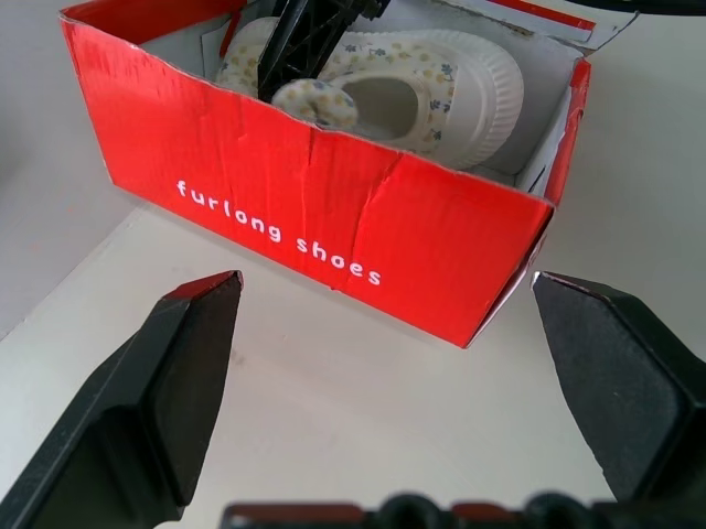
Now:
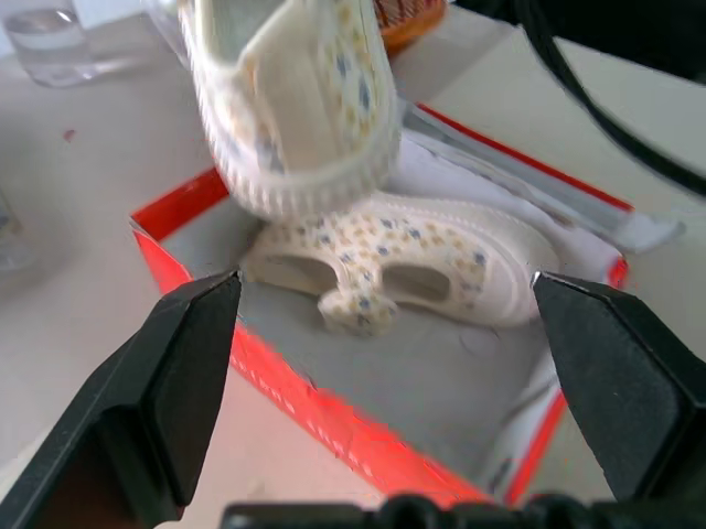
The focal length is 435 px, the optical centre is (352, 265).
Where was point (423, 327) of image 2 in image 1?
hidden
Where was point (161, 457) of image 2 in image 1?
on the gripper
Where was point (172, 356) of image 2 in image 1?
on the gripper
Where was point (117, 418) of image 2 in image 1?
on the gripper
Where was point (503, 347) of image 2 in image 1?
hidden
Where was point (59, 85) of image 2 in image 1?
out of view
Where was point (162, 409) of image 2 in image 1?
on the gripper
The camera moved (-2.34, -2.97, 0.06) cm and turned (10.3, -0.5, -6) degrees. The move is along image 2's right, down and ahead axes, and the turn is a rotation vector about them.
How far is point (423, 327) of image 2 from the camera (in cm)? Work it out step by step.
Same point in image 1: hidden, so can't triangulate
Estimated depth ≈ 22.6 cm
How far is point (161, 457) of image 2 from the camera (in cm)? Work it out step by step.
Same point in image 1: it moves with the camera, so can't triangulate
Estimated depth ≈ 6.2 cm
